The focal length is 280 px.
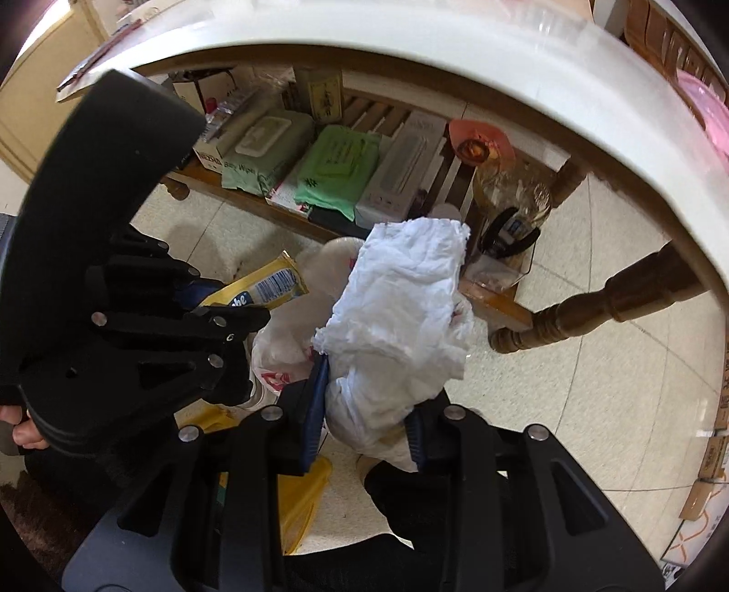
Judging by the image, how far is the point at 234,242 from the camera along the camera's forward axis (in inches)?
24.08

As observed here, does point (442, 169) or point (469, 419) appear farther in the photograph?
point (442, 169)

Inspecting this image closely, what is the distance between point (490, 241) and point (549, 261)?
39.1cm

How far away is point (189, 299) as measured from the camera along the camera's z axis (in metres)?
0.131

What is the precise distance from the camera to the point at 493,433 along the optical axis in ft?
0.216

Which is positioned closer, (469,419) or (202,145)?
(469,419)

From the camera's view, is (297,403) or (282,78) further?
(282,78)

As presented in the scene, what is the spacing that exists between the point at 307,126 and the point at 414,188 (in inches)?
8.98

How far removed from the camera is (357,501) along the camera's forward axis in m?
0.453

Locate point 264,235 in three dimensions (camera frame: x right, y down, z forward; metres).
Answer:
(-0.234, -0.133, 0.614)

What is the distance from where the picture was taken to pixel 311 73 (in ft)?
1.112

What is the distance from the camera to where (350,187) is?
1.237ft

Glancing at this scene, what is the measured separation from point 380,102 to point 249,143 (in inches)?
12.16

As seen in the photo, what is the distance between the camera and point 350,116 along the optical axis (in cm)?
49.9

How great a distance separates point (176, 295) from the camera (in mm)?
123

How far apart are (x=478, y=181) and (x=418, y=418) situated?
41.0 centimetres

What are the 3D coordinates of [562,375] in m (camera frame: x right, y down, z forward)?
(0.458, 0.190, 0.512)
